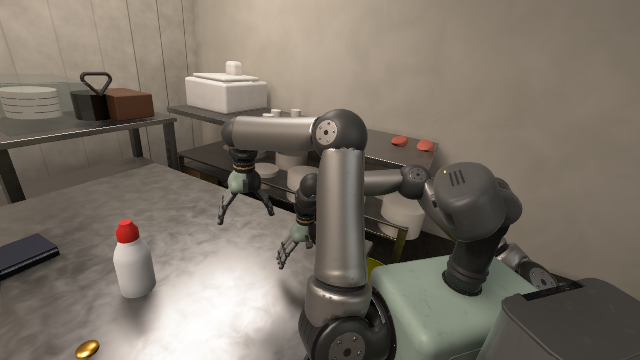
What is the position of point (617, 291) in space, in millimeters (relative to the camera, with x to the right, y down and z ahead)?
(403, 151, 374)

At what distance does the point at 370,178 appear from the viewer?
74.0 centimetres

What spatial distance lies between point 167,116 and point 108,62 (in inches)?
36.61

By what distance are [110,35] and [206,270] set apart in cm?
273.0

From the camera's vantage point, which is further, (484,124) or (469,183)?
(484,124)

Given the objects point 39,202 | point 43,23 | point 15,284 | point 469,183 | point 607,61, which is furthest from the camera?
point 43,23

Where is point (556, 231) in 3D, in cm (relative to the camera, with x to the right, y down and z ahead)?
(192.0, 41.8, 223.9)

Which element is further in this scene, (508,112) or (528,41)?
(508,112)

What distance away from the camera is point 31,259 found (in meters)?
0.854

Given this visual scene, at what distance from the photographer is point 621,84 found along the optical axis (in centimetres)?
180.8

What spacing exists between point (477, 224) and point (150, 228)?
116.0cm

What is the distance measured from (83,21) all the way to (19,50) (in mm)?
523

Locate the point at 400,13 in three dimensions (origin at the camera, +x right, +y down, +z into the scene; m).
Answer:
(0.655, -1.355, 2.244)

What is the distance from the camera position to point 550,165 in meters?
2.117

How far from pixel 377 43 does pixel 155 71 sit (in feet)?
7.651

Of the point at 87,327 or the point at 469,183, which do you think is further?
the point at 87,327

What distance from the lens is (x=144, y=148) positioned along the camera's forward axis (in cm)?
307.4

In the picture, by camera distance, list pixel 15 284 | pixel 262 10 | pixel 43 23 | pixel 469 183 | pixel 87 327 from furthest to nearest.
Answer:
pixel 262 10
pixel 43 23
pixel 15 284
pixel 87 327
pixel 469 183

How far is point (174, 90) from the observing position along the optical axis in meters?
3.208

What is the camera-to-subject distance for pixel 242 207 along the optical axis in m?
1.322

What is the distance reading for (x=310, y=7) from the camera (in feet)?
8.377

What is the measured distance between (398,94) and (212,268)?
2.130 m

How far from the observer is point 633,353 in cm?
28.7
